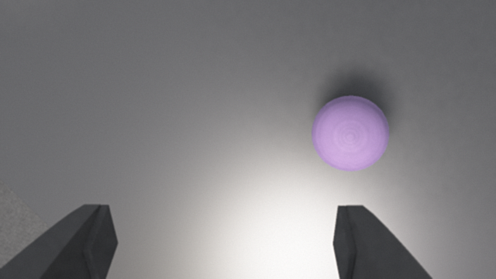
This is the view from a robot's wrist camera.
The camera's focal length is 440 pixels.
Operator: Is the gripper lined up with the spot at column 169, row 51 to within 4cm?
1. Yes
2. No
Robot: 2
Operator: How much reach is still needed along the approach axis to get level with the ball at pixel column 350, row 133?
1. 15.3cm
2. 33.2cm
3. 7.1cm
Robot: 1
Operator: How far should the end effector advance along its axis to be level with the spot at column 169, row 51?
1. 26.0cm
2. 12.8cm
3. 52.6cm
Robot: 1
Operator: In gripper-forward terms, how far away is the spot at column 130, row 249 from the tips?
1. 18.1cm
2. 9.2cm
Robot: 1
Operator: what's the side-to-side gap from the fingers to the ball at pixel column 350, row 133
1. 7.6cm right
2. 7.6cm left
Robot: 1
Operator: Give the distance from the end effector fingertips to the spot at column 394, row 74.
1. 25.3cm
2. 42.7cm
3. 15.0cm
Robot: 1
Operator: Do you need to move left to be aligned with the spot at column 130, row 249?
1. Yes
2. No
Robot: 1
